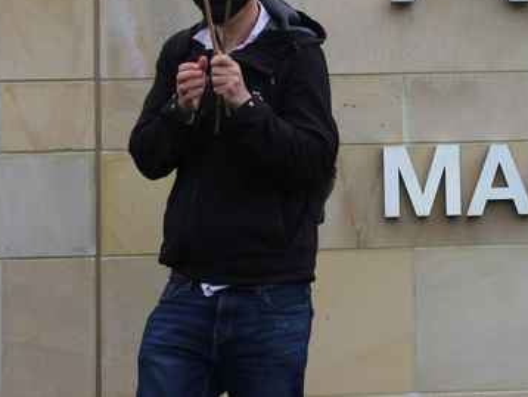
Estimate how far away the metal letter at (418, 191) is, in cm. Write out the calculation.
Edge pixels: (382, 181), (461, 181)
Real size: about 28.2 cm
Apparent size = 461 - 382 = 79 px
Focal length: about 1650 px
Distance = focal length * real size / apparent size = 1650 * 28.2 / 79 = 589.0 cm
